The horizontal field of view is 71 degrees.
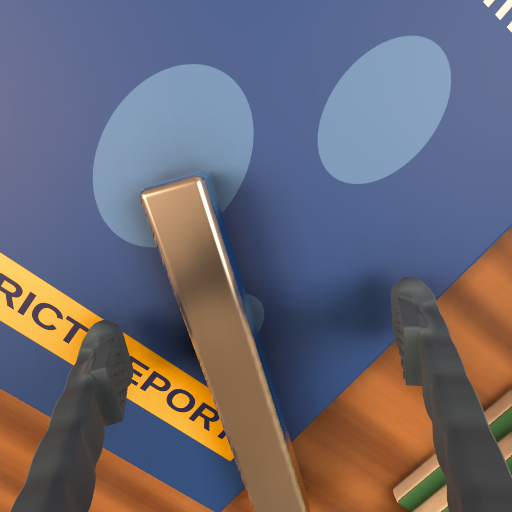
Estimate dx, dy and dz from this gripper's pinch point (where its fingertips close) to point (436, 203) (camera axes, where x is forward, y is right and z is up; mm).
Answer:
(-8, 82, 59)

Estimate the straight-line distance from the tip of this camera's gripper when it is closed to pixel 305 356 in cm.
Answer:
3.5

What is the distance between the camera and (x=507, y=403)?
0.204 meters

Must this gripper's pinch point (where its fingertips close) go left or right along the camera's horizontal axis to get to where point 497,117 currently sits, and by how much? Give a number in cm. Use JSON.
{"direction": "right", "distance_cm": 10.3}

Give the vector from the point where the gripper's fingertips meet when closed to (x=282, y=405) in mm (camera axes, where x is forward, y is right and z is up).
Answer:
(26, 14, -48)

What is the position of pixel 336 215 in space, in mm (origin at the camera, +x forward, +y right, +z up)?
(168, 37, 19)

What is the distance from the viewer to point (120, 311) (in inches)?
7.18

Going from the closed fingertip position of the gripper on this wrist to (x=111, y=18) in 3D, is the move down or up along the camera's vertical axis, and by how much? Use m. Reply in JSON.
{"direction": "up", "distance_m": 0.130}

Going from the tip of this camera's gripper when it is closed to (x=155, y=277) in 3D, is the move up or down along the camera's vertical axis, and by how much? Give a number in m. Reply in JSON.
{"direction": "up", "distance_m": 0.024}

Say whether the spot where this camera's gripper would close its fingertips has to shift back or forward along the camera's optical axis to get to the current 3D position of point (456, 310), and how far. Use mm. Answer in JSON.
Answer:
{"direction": "forward", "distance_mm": 21}

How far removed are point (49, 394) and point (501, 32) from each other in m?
0.274

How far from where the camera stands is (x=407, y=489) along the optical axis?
0.221 meters

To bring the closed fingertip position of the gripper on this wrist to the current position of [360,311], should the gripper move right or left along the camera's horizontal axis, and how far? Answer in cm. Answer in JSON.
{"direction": "right", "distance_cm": 5.2}

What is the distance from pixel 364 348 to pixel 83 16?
19.6 cm

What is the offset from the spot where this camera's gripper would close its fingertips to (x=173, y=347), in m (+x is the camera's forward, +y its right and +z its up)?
(0.015, -0.044, -0.013)

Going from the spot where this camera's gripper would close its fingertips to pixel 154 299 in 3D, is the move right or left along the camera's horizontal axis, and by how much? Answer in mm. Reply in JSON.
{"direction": "left", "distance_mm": 51}

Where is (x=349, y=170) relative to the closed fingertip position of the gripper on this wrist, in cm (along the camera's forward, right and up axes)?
(-1.2, 4.1, 7.3)

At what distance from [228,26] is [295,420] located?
19.6cm

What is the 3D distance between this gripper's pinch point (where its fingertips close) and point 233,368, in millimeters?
22

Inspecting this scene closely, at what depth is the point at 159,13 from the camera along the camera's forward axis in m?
0.144
